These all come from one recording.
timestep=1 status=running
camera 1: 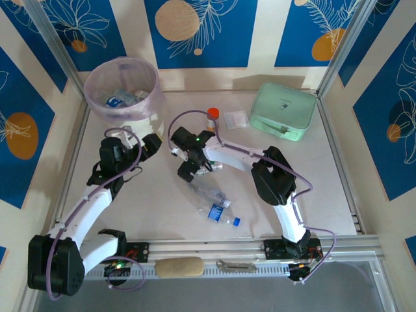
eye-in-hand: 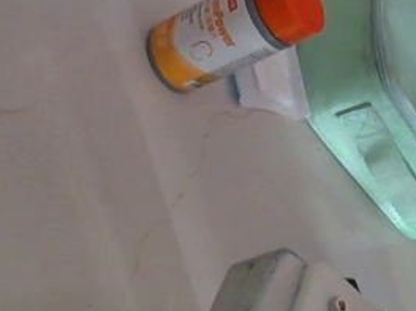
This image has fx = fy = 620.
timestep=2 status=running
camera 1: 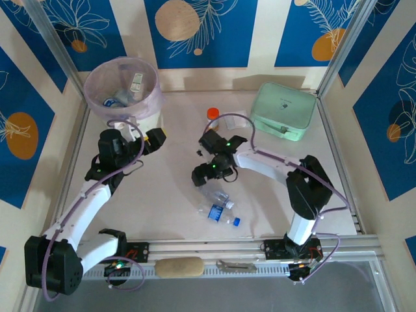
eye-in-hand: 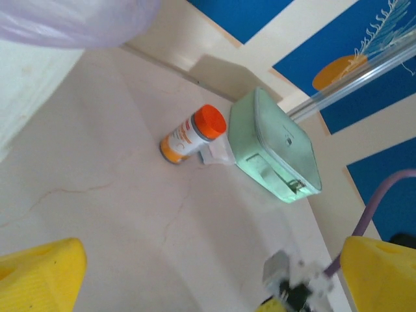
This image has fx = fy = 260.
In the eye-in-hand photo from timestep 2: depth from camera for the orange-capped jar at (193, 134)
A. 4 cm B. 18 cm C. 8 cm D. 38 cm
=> D. 38 cm
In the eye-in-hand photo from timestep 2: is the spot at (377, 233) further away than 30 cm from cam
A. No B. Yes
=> B. Yes
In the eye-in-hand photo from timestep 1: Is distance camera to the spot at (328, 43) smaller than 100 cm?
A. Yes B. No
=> A. Yes
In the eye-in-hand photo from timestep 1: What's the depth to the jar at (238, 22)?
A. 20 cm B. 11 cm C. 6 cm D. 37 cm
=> D. 37 cm
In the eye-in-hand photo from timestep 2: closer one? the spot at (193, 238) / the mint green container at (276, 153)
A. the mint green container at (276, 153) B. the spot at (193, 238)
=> B. the spot at (193, 238)
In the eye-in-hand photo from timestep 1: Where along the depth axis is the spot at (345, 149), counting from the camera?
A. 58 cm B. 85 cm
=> A. 58 cm
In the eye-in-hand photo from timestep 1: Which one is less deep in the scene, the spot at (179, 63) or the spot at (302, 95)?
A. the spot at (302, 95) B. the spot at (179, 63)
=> B. the spot at (179, 63)
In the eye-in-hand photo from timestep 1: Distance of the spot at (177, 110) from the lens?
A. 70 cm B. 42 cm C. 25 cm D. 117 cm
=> B. 42 cm
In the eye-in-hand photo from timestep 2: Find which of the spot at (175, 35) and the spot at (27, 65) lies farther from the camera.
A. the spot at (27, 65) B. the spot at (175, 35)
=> B. the spot at (175, 35)
